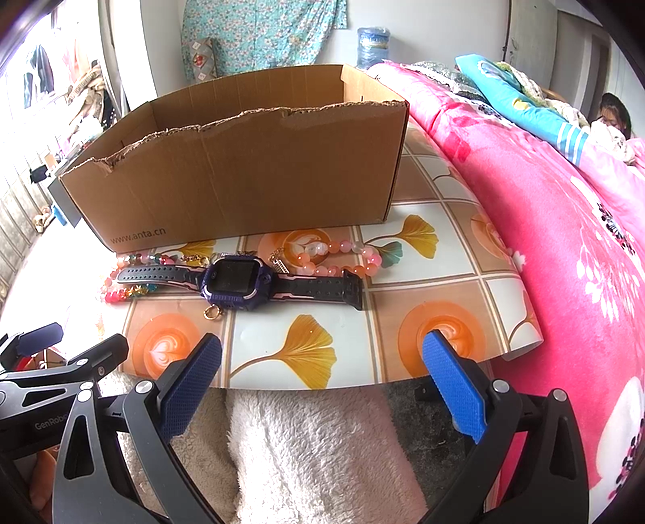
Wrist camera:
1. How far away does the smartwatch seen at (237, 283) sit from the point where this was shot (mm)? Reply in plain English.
The distance between the camera and the smartwatch seen at (237, 283) comes out to 170 mm.
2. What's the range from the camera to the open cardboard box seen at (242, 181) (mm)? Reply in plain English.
The distance from the camera to the open cardboard box seen at (242, 181) is 170 mm.
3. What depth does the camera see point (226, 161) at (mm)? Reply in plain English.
The camera sees point (226, 161) at a depth of 153 mm.
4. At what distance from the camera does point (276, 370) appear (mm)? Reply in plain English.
In camera coordinates, point (276, 370) has a depth of 147 mm.
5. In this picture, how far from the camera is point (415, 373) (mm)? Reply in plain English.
The estimated depth of point (415, 373) from the camera is 142 mm.
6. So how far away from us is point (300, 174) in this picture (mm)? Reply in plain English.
The camera is separated from point (300, 174) by 172 mm.
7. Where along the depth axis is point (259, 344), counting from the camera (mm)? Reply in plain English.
The depth of point (259, 344) is 157 mm.
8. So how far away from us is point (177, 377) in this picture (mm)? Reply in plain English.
The depth at point (177, 377) is 73 mm.
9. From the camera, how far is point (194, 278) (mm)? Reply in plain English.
Point (194, 278) is at a depth of 179 mm.
